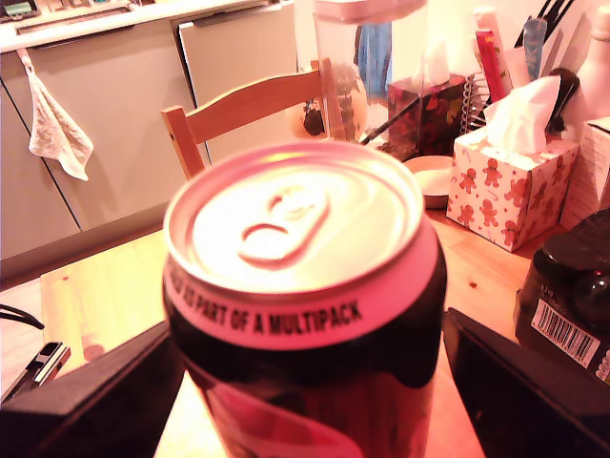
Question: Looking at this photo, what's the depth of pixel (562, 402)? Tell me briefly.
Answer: Somewhere near 8.1cm.

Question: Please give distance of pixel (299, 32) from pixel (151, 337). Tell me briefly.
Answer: They're about 197.3cm apart.

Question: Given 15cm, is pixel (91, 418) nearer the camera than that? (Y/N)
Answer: Y

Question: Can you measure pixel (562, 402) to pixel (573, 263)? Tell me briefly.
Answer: My estimate is 34.3cm.

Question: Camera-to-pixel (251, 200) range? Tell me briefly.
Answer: Looks like 10.6cm.

